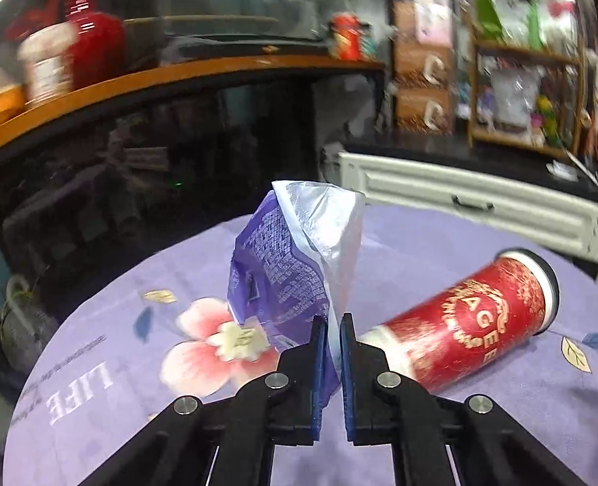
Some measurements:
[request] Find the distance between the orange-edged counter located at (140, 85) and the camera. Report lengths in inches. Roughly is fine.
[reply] 14 inches
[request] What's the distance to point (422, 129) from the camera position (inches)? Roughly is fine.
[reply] 35 inches
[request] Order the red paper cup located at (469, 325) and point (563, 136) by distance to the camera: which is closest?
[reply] the red paper cup located at (469, 325)
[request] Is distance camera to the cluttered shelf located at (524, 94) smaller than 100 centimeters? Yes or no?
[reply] yes
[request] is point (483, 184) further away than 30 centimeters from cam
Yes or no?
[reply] yes
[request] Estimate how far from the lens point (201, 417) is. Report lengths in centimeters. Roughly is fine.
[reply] 7 centimeters
